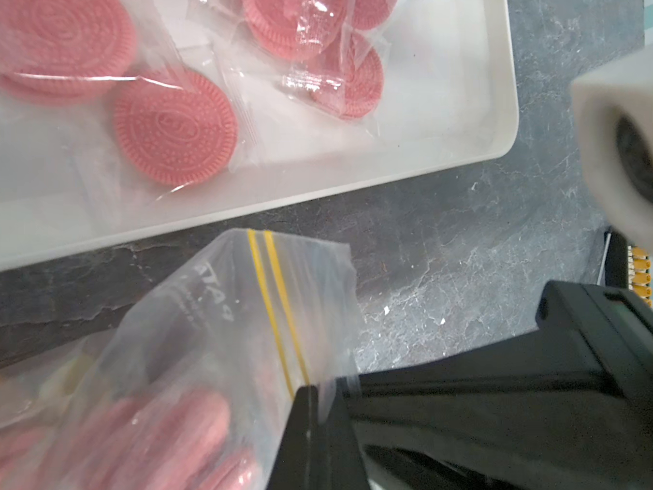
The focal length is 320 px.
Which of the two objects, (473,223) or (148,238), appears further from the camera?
(473,223)

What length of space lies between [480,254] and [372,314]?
10.8 centimetres

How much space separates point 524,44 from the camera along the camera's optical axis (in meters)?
0.272

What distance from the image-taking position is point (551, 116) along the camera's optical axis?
11.81 inches

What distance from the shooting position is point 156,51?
0.116 m

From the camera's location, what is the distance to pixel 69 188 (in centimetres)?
11.0

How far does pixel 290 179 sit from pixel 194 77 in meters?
0.058

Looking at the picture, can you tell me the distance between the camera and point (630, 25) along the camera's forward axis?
0.396m

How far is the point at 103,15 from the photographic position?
10.2 centimetres

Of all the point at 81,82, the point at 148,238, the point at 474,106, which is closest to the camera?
the point at 81,82

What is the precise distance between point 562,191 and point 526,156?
0.068 m

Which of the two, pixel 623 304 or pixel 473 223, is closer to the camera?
pixel 623 304

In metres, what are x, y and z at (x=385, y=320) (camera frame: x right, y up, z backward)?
(0.036, -0.042, -0.201)

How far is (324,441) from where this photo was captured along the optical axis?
75mm

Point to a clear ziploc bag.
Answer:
(228, 322)

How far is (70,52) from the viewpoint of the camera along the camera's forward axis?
0.315 ft

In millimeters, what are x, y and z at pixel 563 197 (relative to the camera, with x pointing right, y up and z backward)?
(225, 44, -315)
